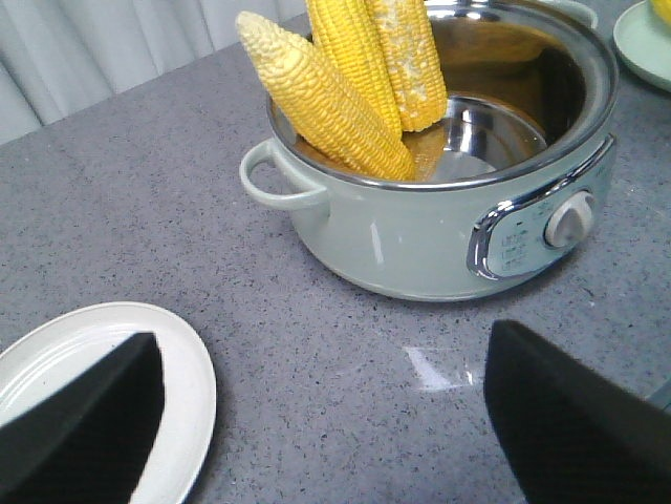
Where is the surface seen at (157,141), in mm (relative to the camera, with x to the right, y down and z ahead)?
(-191, -105, 599)

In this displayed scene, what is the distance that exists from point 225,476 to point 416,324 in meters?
0.17

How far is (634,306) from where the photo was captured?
37.2 cm

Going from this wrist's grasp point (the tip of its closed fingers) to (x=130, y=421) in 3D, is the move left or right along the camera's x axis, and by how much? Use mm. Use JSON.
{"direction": "left", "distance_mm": 38}

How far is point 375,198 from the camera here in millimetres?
309

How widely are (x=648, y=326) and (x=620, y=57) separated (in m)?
0.33

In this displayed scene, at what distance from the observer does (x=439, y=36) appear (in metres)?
0.44

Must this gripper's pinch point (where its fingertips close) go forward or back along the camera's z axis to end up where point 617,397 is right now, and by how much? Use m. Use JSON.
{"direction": "back", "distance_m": 0.035}

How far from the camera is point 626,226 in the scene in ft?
1.37

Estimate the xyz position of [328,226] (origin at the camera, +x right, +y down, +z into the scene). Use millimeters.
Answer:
(3, -4, 355)

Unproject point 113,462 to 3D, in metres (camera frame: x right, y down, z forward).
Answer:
(-0.038, 0.042, 0.095)

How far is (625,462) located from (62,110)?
2.366 feet

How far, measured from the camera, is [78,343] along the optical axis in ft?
1.34

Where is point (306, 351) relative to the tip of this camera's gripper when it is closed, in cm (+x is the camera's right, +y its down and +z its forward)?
(-1.3, 5.9, 26.9)

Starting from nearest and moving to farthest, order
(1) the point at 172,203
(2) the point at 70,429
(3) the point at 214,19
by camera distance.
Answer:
(2) the point at 70,429 < (1) the point at 172,203 < (3) the point at 214,19

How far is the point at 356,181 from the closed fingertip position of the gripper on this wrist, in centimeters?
19.7

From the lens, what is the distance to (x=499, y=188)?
29.4 cm

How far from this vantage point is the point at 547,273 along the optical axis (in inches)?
15.74

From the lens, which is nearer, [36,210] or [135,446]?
[135,446]

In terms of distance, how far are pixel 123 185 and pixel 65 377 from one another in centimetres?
22.7

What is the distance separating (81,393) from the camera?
86 millimetres

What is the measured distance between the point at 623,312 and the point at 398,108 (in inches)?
8.88

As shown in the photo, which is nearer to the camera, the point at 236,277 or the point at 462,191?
the point at 462,191

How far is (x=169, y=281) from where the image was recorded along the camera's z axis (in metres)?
0.46

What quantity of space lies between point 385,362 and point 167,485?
163 mm

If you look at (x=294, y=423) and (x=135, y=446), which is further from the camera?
(x=294, y=423)

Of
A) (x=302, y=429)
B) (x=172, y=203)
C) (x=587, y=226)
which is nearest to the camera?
(x=587, y=226)
